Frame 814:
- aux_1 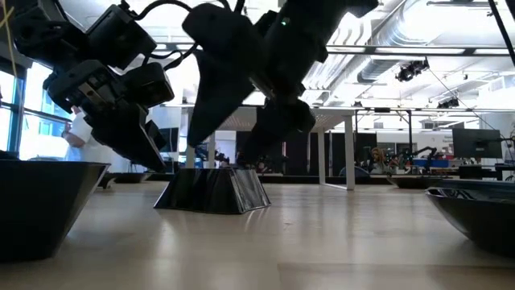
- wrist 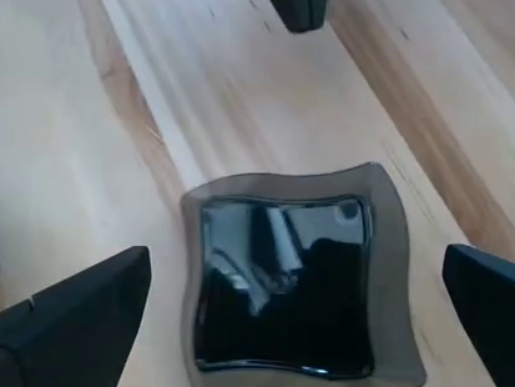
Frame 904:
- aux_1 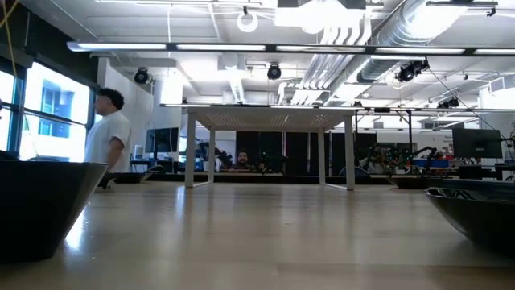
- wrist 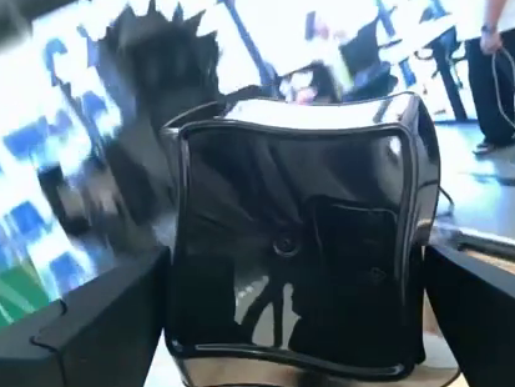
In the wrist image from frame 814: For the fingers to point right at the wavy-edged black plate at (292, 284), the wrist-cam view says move down.
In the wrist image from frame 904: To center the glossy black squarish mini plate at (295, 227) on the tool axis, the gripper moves 0.4 cm left and 1.4 cm up.
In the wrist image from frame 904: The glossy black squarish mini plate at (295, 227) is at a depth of 9.6 cm.
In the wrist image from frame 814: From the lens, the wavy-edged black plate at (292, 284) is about 14.4 cm away.
